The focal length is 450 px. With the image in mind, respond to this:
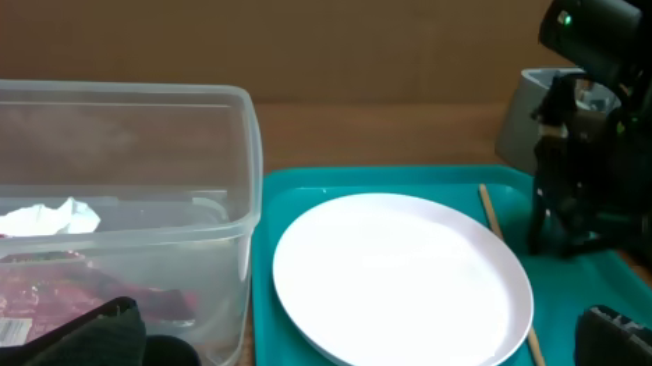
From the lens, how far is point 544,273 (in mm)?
365

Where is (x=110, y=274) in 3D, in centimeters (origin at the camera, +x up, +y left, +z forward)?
(-4.3, 10.0, 22.0)

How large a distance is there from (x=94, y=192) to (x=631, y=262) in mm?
475

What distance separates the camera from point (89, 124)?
36.0 centimetres

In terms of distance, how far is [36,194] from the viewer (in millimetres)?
387

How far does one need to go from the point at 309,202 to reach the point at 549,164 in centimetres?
20.8

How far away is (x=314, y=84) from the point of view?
61.2 cm

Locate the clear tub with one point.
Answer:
(229, 189)

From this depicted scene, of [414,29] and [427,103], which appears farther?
[427,103]

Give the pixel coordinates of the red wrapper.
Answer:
(14, 301)

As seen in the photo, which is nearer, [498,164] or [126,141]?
[126,141]

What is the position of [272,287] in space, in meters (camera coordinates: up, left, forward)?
(-0.074, 0.037, 0.329)

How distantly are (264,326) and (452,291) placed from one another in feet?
0.45

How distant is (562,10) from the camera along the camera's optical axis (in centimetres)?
27.0

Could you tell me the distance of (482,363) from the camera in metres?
0.28

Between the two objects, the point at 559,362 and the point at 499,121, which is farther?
the point at 499,121

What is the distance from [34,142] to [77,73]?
0.22 metres

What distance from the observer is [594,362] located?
0.09 meters

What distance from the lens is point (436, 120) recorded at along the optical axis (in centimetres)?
61.2
